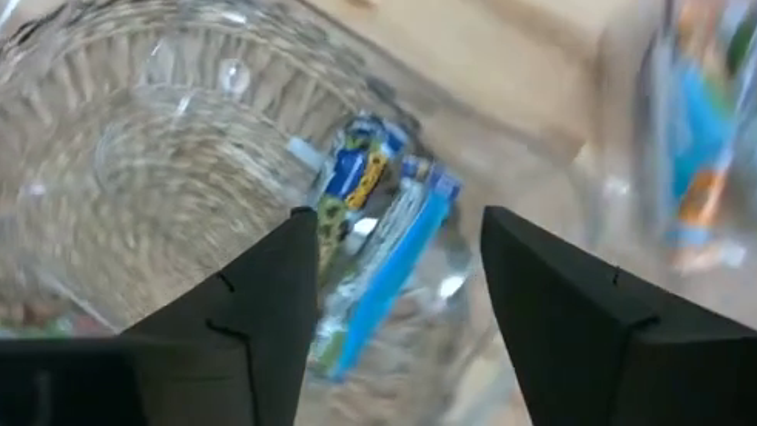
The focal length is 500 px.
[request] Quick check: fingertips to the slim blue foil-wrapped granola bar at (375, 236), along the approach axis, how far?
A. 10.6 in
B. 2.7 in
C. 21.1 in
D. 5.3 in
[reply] D
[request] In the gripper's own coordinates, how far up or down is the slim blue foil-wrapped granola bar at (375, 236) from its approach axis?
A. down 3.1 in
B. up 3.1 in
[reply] A
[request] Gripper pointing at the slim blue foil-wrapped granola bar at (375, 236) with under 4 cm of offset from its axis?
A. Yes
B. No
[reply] B
